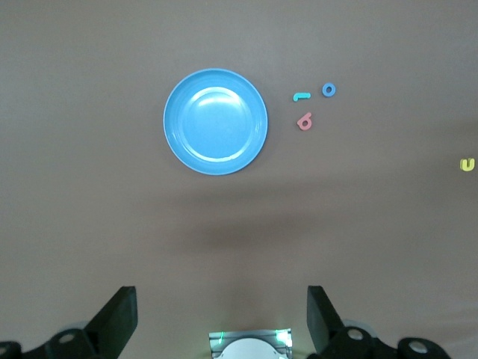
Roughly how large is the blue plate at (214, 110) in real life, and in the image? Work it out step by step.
Actual size: about 19.8 cm
Edge pixels: (215, 69), (215, 174)
Size in pixels = 174 - 69 = 105 px
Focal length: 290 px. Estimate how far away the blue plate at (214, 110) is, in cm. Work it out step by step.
Distance from the camera = focal length * actual size / size in pixels = 290 * 19.8 / 105 = 54.7 cm
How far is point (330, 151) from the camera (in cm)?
57.9
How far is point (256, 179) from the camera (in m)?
0.59
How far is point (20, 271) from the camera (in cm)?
65.2
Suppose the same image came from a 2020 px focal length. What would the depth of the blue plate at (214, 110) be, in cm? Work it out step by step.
Distance from the camera = focal length * actual size / size in pixels = 2020 * 19.8 / 105 = 380.9 cm
